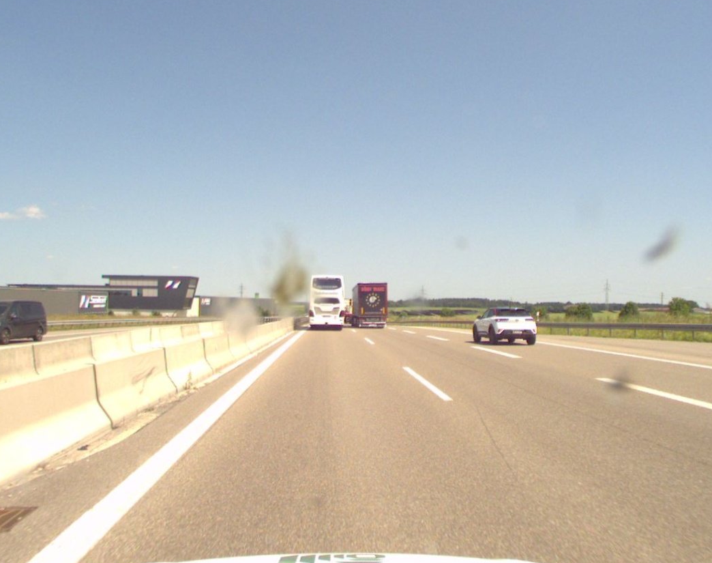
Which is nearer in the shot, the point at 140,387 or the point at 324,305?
the point at 140,387

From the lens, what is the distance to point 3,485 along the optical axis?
5512mm

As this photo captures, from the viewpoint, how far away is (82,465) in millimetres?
6329

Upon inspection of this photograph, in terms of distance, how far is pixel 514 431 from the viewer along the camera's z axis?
807 centimetres

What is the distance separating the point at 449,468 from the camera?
244 inches

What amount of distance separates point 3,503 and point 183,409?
4.87 m

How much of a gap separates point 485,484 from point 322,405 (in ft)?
16.4

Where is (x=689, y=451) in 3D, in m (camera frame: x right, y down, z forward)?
(3.42, 1.74, 6.98)

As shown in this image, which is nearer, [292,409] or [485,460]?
[485,460]

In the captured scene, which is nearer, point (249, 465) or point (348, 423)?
point (249, 465)

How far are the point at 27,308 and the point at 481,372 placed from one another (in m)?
24.4

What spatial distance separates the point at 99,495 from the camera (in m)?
5.33

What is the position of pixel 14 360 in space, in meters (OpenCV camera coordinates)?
(-6.05, 1.38, 11.31)

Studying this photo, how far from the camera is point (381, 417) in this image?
912 centimetres

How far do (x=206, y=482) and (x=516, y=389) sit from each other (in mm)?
7706

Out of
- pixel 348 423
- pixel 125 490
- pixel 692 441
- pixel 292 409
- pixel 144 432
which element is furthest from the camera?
pixel 292 409

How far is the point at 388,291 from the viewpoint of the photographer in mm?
56760

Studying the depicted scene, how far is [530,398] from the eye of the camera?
11156 mm

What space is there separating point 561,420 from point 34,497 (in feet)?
21.4

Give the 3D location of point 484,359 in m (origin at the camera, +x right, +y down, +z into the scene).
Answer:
(3.60, 2.22, 19.05)

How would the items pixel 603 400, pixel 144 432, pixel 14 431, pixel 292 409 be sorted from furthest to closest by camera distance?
pixel 603 400
pixel 292 409
pixel 144 432
pixel 14 431

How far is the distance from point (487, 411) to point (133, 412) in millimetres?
5097

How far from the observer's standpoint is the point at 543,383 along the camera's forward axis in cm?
1302
